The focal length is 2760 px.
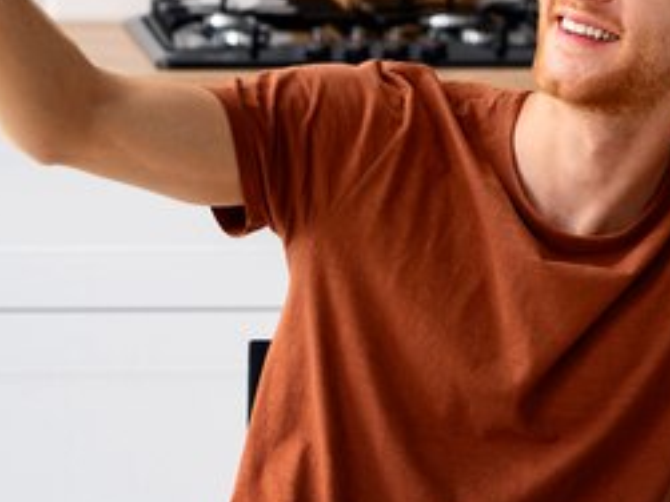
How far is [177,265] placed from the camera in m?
3.26

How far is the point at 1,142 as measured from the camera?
322 cm

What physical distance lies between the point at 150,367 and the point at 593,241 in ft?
4.10

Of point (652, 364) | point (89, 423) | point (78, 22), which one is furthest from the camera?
point (78, 22)

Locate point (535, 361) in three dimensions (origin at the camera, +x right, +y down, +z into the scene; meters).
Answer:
(0.15, 0.08, 2.07)

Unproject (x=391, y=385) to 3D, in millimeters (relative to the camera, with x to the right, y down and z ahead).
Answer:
(43, 103, 2114)

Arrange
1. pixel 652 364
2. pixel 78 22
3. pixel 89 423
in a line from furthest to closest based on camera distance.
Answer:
pixel 78 22 > pixel 89 423 > pixel 652 364

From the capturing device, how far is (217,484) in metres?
3.30

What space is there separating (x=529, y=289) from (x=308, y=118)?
22cm

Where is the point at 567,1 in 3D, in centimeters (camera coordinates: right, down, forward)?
(18, -19, 211)

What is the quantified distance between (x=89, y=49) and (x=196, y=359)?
1.61 feet

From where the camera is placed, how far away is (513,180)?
214 cm

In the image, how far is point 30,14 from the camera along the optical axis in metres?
2.01

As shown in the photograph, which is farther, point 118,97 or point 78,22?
point 78,22

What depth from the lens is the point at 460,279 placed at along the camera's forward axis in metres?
2.12

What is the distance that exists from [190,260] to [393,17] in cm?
45

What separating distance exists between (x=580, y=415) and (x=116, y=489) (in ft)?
4.28

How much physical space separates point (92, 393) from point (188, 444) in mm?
129

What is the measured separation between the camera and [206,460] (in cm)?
329

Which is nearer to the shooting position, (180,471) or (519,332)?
(519,332)

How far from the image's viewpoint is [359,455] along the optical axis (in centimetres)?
212

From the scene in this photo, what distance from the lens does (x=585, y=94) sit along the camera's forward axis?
2112mm
